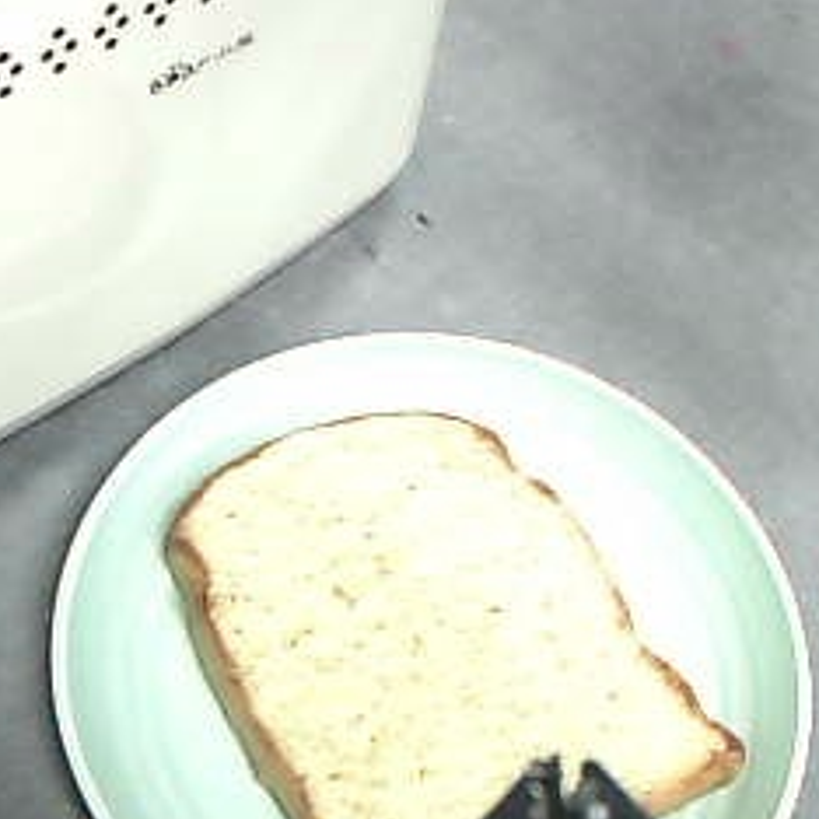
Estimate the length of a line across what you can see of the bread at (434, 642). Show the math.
Physical span: about 11.3 cm
Opposite edges: (241, 734), (602, 564)
Apparent span = sqrt((602 - 241)^2 + (734 - 564)^2) = 399 px
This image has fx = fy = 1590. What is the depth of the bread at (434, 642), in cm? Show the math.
Depth = focal length * physical span / apparent span = 1590 * 11.3 / 399 = 45.0 cm
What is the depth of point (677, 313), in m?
0.53
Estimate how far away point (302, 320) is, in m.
0.49
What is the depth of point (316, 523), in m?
0.44
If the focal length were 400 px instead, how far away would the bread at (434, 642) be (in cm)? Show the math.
Depth = focal length * physical span / apparent span = 400 * 11.3 / 399 = 11.3 cm
